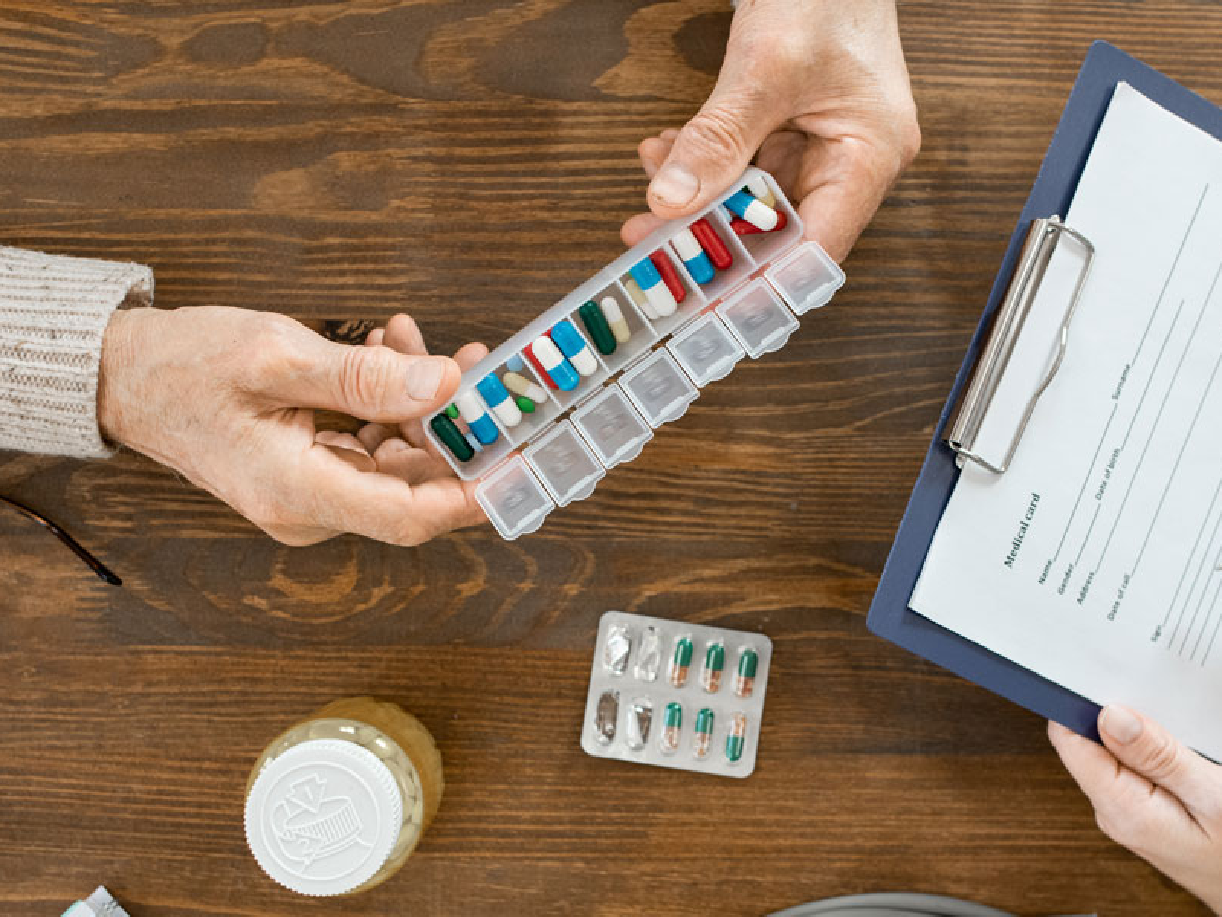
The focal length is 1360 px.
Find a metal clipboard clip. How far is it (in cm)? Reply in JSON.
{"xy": [1005, 352], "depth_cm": 47.5}
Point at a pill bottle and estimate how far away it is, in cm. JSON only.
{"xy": [342, 798], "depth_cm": 46.5}
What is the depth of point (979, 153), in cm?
52.5
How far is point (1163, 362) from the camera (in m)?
0.49
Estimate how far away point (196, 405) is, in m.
0.45
